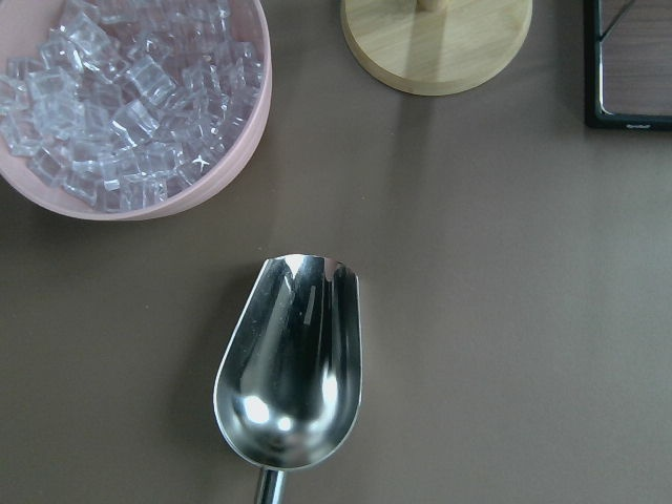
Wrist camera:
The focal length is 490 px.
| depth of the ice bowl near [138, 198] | 323 millimeters. |
